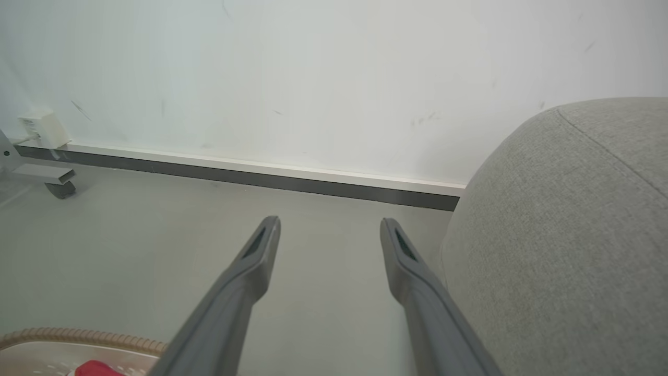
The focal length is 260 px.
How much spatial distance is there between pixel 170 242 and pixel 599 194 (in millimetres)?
612

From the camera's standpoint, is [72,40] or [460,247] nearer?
[460,247]

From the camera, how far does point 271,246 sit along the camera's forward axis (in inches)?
3.67

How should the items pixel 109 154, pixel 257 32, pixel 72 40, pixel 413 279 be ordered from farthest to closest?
pixel 109 154 > pixel 72 40 > pixel 257 32 > pixel 413 279

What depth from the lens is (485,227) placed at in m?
0.231

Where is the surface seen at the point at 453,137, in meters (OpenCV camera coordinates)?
(0.227, -0.134, 0.481)

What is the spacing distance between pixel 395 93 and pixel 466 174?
22.5 centimetres

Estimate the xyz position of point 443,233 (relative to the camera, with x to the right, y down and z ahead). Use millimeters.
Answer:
(230, 53, 534)

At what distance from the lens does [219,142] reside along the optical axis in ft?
1.945

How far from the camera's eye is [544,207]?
0.168 m

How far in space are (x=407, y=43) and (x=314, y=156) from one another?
10.82 inches

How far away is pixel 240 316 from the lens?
72 mm

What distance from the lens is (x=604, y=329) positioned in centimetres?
11.0

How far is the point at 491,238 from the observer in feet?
0.715

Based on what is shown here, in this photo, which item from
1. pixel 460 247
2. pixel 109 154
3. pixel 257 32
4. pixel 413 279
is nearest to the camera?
pixel 413 279

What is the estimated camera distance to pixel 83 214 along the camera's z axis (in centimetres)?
56.2

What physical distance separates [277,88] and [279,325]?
16.64 inches

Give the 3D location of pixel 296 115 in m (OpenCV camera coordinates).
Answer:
(-0.076, -0.188, 0.515)

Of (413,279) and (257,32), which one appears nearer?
(413,279)

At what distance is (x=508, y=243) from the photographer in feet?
0.628

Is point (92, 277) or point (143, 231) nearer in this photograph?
point (92, 277)

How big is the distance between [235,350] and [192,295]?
42.4 cm

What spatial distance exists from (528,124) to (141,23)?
25.67 inches
